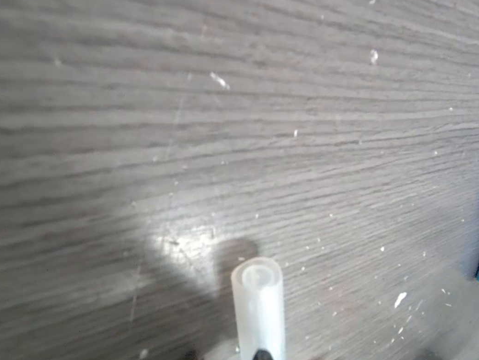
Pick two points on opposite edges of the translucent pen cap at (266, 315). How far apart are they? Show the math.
Real span: about 1.4 cm
Opposite edges: (236, 317), (284, 314)
Apparent span = sqrt((284 - 236)^2 + (317 - 314)^2) = 48 px
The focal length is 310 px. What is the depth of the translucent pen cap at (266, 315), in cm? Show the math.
Distance = focal length * real span / apparent span = 310 * 1.4 / 48 = 9.0 cm
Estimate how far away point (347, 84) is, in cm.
9.9
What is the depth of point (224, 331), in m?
0.101
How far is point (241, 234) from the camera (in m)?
0.093
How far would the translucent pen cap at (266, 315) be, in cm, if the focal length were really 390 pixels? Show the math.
Distance = focal length * real span / apparent span = 390 * 1.4 / 48 = 11.4 cm
